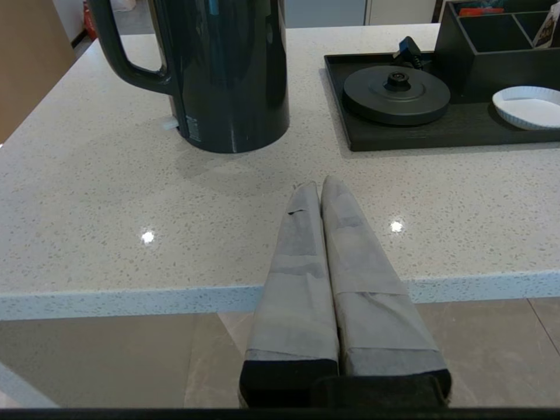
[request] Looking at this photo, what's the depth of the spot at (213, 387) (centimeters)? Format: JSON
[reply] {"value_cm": 110.2}
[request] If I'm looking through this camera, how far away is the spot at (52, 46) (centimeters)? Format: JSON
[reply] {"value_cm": 210.7}
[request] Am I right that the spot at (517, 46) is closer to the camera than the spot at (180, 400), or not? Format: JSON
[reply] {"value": true}
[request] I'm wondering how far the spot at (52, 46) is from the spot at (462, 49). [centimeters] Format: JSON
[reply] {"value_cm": 231.7}
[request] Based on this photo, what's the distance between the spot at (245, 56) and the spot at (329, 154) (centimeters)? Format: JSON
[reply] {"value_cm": 14.3}
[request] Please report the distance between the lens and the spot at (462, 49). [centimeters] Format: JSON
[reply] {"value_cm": 49.2}
